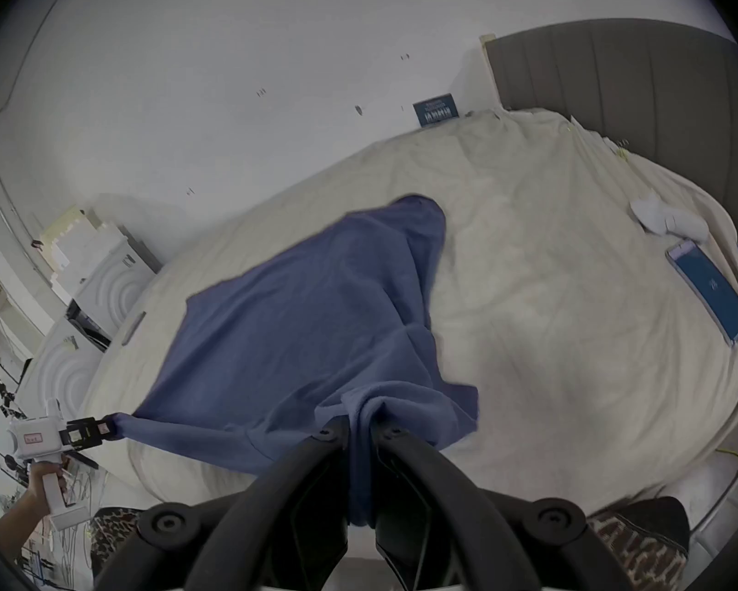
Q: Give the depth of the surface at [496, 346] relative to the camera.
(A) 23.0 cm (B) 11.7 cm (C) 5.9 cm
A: A
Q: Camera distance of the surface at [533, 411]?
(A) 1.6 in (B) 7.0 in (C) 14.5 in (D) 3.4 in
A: B
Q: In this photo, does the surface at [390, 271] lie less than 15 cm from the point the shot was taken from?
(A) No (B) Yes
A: A
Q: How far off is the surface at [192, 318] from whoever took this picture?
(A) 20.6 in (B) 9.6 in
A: A
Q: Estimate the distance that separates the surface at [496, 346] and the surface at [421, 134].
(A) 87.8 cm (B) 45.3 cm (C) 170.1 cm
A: A
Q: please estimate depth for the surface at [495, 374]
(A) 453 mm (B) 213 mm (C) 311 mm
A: B
